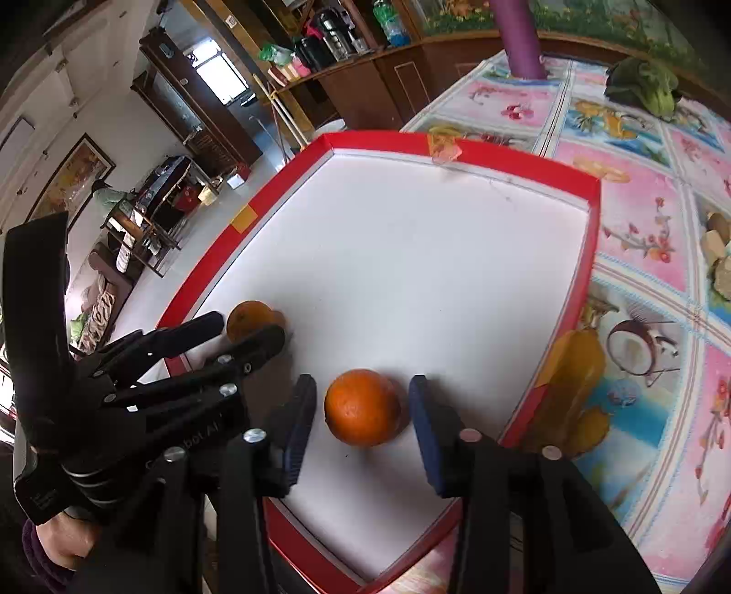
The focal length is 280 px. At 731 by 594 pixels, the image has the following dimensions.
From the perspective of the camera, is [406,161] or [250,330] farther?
[406,161]

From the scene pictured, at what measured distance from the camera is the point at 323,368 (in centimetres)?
15.3

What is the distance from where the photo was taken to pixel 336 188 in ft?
0.777

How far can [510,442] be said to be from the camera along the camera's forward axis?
8.5cm

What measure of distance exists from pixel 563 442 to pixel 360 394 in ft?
0.311

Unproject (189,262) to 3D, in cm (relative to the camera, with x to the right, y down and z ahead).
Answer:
(-164.7, -44.7, 229.8)

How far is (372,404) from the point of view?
4.07 inches

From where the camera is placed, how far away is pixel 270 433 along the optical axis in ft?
0.250

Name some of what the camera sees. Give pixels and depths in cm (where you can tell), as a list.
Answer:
- red-rimmed white tray [457, 157]: 18.1 cm
- counter [640, 219]
- orange [362, 407]: 10.2 cm

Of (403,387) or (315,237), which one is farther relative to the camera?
(315,237)

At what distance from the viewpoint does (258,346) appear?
0.141 meters

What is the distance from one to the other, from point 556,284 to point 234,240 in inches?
10.08

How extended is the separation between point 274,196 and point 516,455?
0.272m

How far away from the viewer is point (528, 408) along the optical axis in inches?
3.48

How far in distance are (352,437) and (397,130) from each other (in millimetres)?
1558

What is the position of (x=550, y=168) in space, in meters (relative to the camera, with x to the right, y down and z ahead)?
(0.122, -0.091, 0.135)

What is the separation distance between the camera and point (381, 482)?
0.112 meters

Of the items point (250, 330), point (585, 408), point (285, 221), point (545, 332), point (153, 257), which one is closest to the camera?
point (585, 408)
